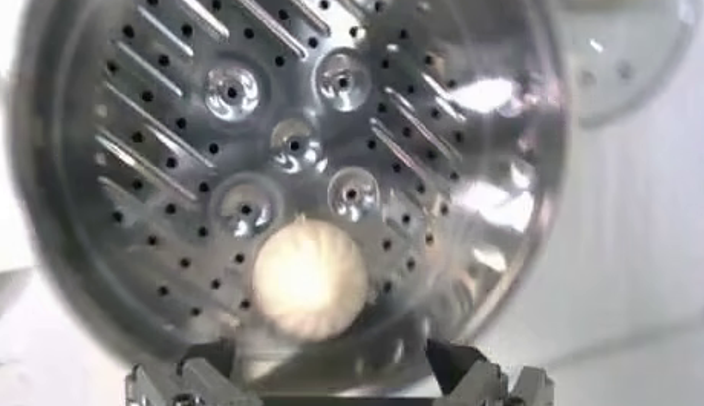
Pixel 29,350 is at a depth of 43.5 centimetres.
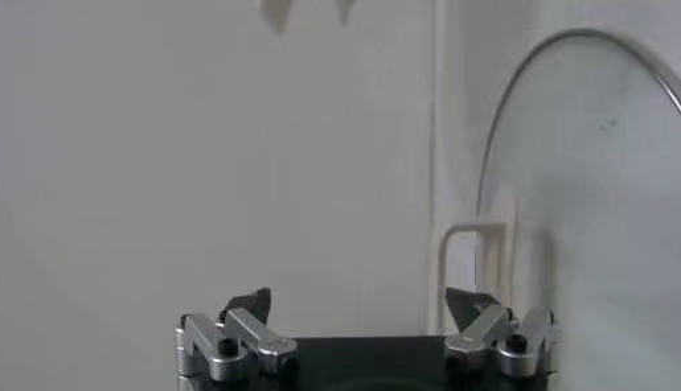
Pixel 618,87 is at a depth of 19.7 centimetres.
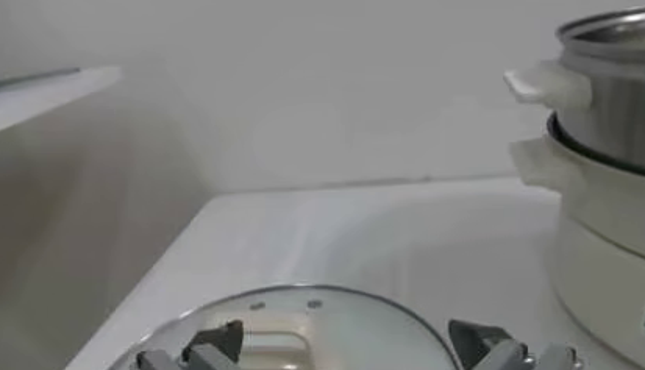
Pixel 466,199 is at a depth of 65.5 centimetres.
